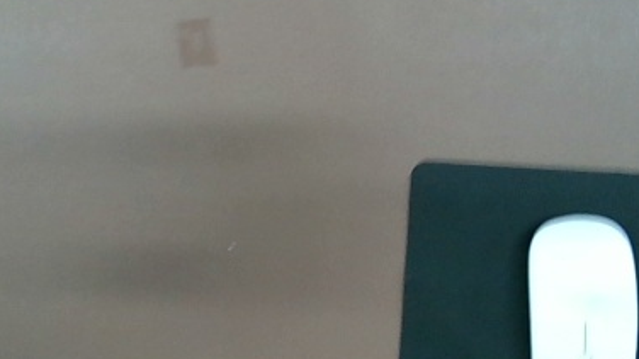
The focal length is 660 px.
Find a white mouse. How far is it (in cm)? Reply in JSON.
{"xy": [582, 266], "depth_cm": 38.4}
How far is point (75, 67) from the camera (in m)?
0.434
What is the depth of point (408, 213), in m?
0.409
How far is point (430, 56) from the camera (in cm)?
38.9
